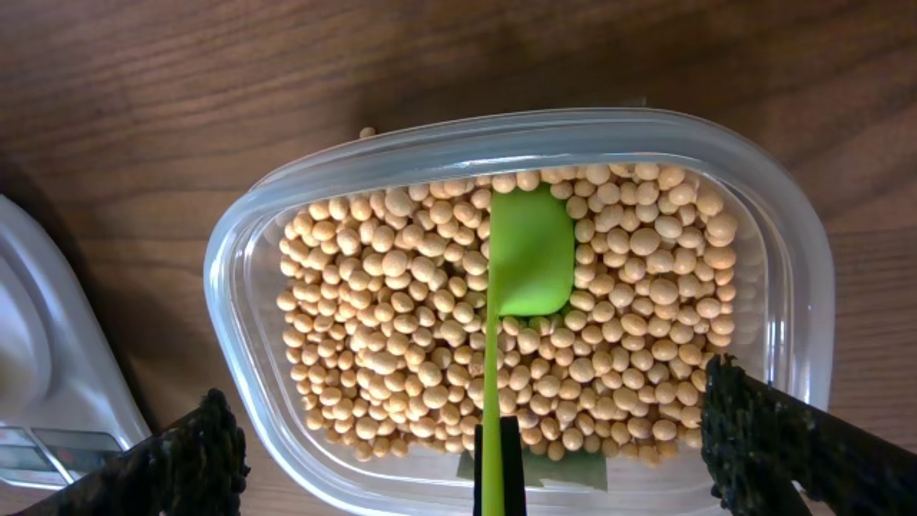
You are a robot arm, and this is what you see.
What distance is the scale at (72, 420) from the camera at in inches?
10.6 in
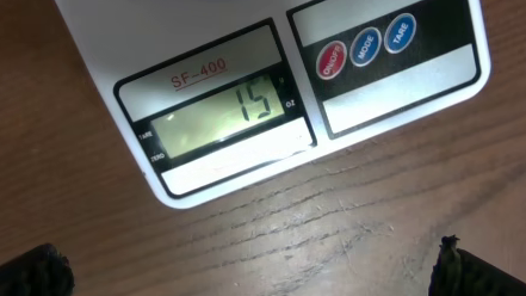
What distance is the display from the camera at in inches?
6.2 in
